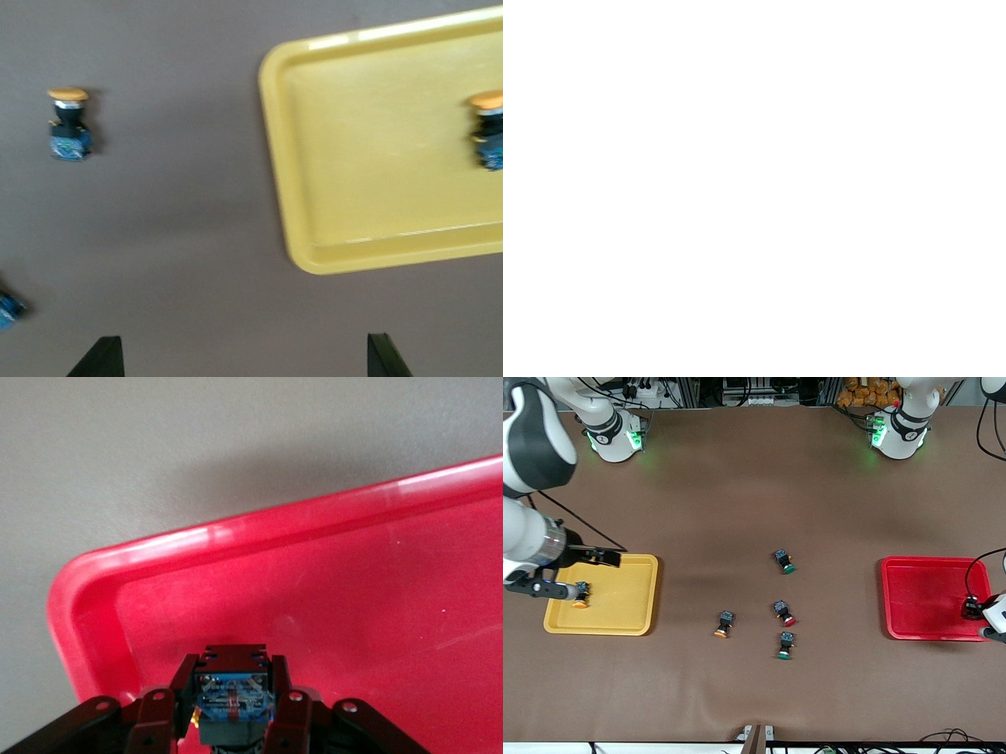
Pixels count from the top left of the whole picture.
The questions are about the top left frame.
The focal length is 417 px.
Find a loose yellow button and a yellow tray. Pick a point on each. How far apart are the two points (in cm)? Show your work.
Loose yellow button: at (68, 126), depth ≈ 45.6 cm
Yellow tray: at (356, 124), depth ≈ 46.4 cm
Offset across the image ≈ 32.0 cm
Depth offset = 46.4 - 45.6 = 0.8 cm
Straight-line distance = sqrt(offset across the image^2 + depth offset^2) = sqrt(32.0^2 + 0.8^2) = 32.0 cm
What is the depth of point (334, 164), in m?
0.48
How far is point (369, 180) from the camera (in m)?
0.48
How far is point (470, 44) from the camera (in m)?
0.43
